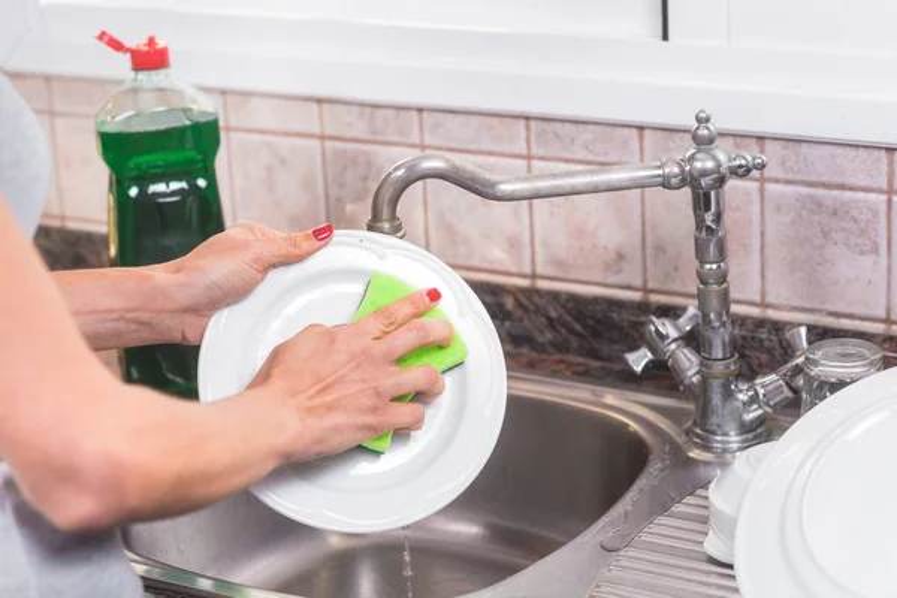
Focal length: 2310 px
i wonder if the white ceramic plate seen at column 408, row 455 is wider than 0.26 feet
True or false?
true
Compare the bottle nozzle seen at column 139, row 51 with the dish soap bottle seen at column 159, row 190 and say which is bigger.
the dish soap bottle
Does the dish soap bottle seen at column 159, row 190 fit in 0.47 feet of space side to side? True or false?
true
Before I pick it up, is the bottle nozzle seen at column 139, row 51 wider than 0.05 feet? True or false?
true
Sanity check: how long is the chrome faucet seen at column 661, row 335 really? A rough figure will do.
1 foot
